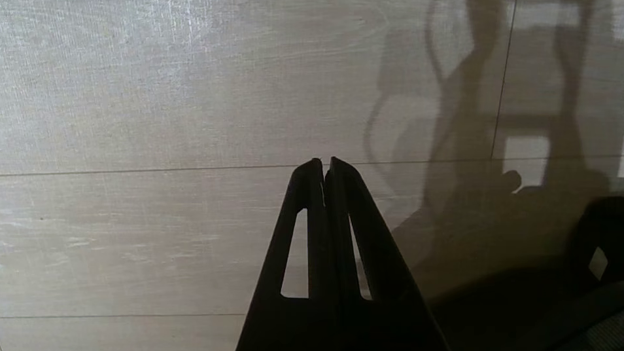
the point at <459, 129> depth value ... 0.441 metres.
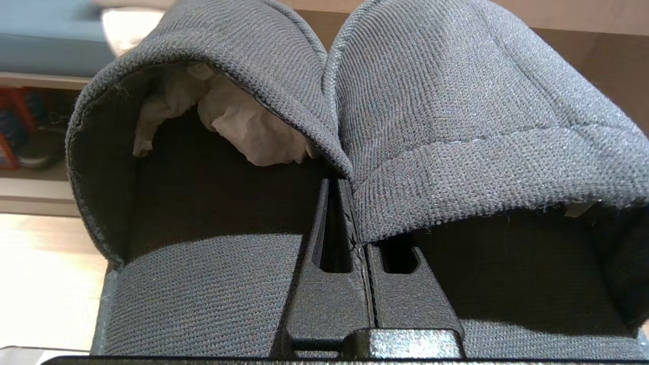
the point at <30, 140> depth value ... 0.980 metres.
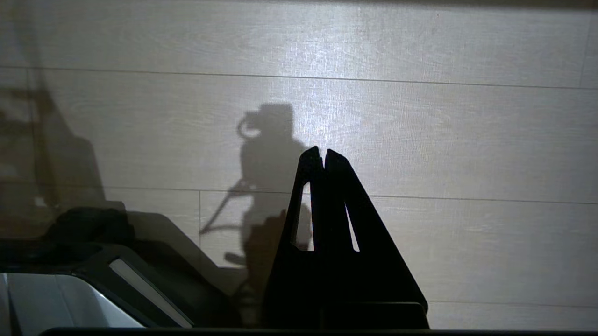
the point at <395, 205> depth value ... 0.525 metres.
